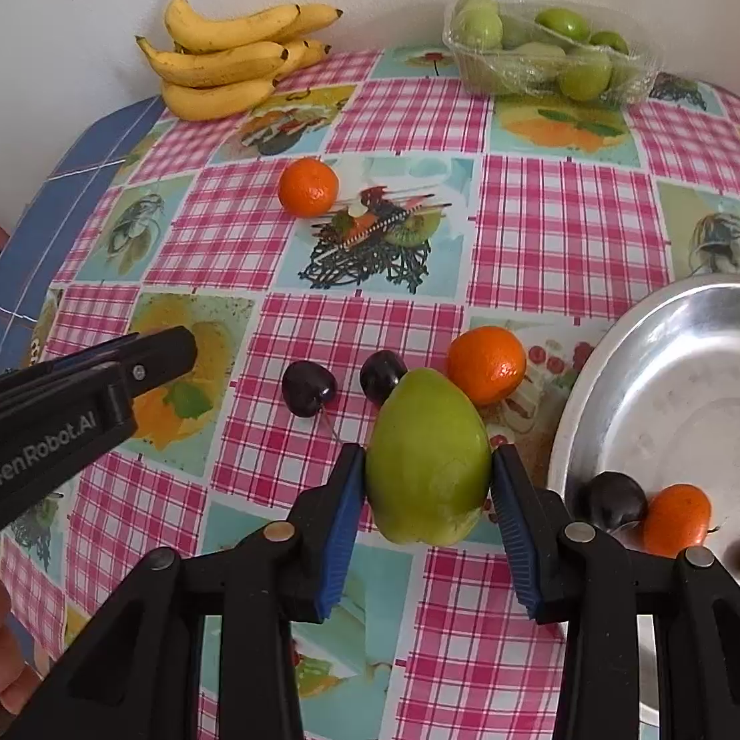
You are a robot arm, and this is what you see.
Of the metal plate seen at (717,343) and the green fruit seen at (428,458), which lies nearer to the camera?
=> green fruit
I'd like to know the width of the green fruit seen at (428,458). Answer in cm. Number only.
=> 3.4
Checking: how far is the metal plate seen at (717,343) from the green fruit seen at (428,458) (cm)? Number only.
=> 18.6
